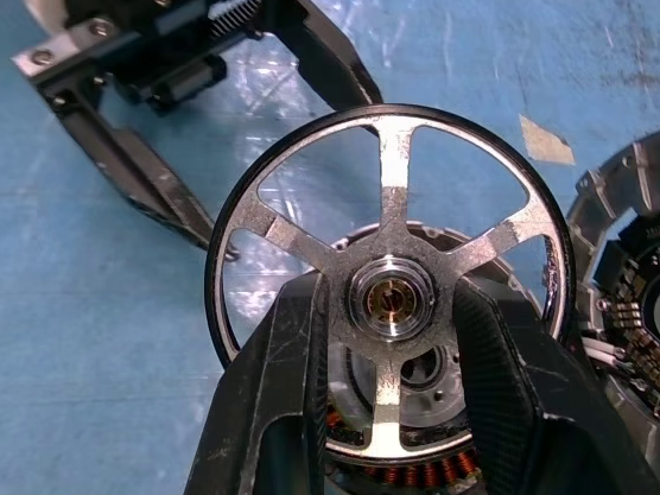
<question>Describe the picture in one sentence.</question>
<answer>A black gripper holds a metal wheel with five spokes above a part with copper windings, with another gripper and more mechanical parts on a scuffed blue surface.</answer>
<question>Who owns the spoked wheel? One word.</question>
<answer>Unknown</answer>
<question>What is the depth value of the surface at (8, 201)? A rough figure will do.</question>
<answer>182 mm</answer>
<question>Answer this for the image: the surface at (535, 330) closer to the camera than the spoked rotor near (391, 294)? Yes or no?</question>
<answer>yes</answer>
<question>Say the depth of the surface at (285, 372). A rough figure will do.</question>
<answer>66 mm</answer>
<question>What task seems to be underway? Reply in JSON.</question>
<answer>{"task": "assembling or disassembling a motor-like device"}</answer>
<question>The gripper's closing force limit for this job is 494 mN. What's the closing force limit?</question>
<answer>The closing force limit is 494 mN.</answer>
<question>If you measured from the camera, would the surface at (354, 255) or the surface at (658, 302) be closer?</question>
<answer>the surface at (354, 255)</answer>
